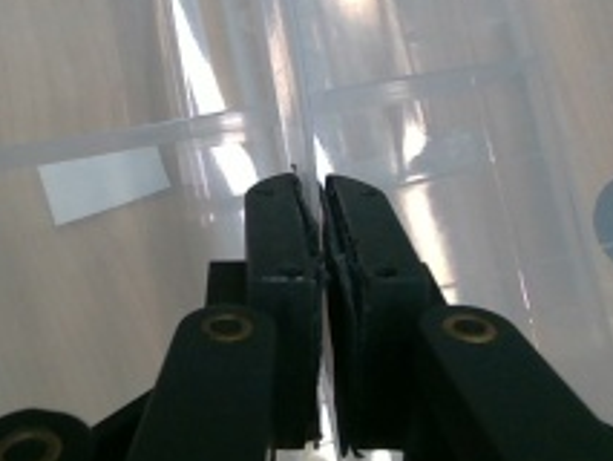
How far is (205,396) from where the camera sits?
2.43 inches

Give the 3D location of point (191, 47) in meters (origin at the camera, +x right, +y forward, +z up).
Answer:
(-0.055, 0.288, 0.086)

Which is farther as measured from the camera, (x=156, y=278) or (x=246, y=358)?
(x=156, y=278)

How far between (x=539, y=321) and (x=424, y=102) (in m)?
0.123

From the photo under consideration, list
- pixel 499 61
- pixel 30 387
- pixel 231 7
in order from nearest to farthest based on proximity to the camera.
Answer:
pixel 30 387 → pixel 231 7 → pixel 499 61

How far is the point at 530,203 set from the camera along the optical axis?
1.066 ft

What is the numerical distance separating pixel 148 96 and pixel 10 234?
86 millimetres

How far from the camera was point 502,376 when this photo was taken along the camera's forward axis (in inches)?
2.61

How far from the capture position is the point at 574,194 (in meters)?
0.337

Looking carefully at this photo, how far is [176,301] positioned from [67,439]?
0.223m

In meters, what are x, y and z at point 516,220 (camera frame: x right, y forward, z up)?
(0.103, 0.320, 0.006)

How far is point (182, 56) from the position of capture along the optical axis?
11.26 inches

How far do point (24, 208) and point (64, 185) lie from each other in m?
0.020

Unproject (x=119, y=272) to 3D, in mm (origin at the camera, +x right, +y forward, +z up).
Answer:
(-83, 273, -18)

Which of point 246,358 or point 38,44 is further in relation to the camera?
point 38,44

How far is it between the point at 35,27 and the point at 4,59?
20mm

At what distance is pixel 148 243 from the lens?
0.276m

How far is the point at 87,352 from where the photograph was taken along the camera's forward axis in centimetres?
26.8

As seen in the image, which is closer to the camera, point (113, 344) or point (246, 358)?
point (246, 358)

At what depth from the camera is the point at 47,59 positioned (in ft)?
0.871

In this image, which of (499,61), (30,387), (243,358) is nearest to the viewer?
(243,358)

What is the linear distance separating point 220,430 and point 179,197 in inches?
9.11

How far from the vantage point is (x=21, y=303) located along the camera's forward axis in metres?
0.263
